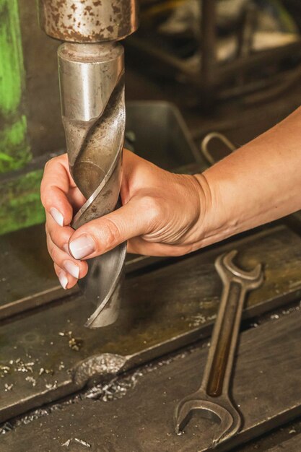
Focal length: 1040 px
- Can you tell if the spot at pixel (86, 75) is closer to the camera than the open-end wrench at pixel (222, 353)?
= yes
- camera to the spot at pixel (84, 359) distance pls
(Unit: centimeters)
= 93.7
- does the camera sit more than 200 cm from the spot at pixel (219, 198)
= no
